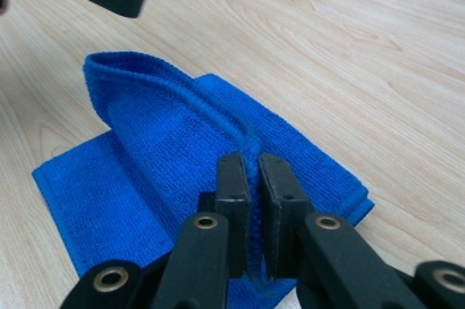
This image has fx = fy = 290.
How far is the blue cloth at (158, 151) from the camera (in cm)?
17.3
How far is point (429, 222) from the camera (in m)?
0.165
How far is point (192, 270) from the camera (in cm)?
5.5
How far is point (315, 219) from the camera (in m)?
0.070
